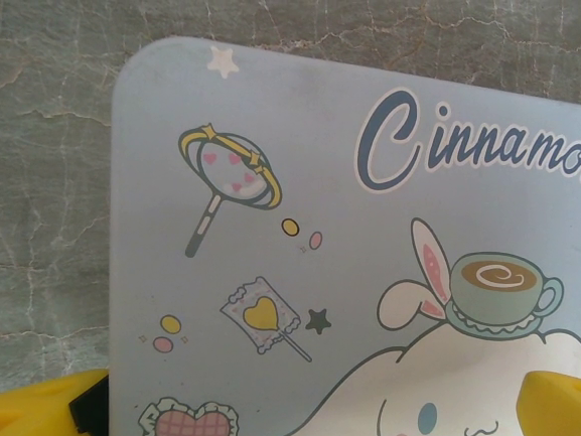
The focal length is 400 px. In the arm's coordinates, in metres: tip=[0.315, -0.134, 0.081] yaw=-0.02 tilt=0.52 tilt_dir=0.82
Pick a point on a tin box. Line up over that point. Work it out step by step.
Tin box: at (330, 201)
Going straight down, the gripper lands at: (316, 384)
Gap right in the picture ≈ 0.004 m
Gap up in the picture ≈ 0.044 m
Picture right, in the arm's axes = (cos(yaw), sin(yaw)) = (cos(-0.02), sin(-0.02)) = (1.000, -0.020)
Picture up, in the arm's axes = (-sin(yaw), cos(yaw)) = (0.020, 1.000)
Move = gap right × picture right + gap up × picture up = 0.004 × (1.000, -0.020) + 0.044 × (0.020, 1.000) = (0.005, 0.044) m
Target = tip + move = (0.315, -0.134) + (0.005, 0.044) = (0.320, -0.090) m
Distance to move = √(0.005² + 0.044²) = 0.044 m
Already lined up (within 0.02 m)? 0.044 ≥ 0.02, so no
